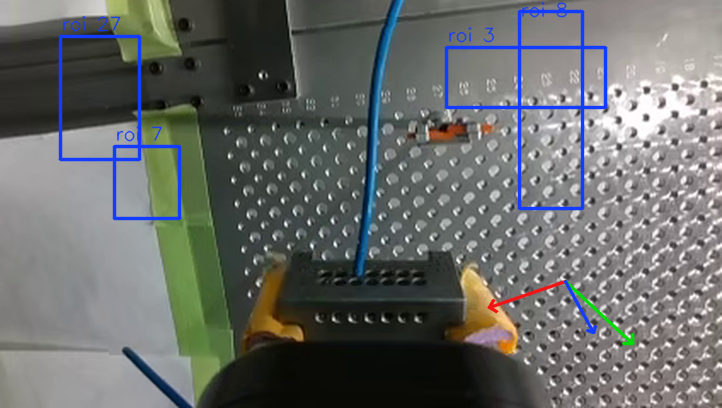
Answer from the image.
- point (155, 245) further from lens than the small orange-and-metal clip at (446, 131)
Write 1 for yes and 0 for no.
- 1
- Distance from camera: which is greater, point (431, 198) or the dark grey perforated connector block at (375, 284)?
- point (431, 198)
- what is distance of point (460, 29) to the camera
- 38.3 cm
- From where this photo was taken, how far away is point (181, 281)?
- 44.7 cm
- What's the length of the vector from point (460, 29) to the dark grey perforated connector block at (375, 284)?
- 31.3 cm
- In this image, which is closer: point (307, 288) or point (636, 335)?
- point (307, 288)
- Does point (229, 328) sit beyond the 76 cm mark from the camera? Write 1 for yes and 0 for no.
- 0
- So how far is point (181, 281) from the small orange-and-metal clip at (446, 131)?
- 29.9 cm
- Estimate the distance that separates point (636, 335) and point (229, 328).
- 34.0 cm
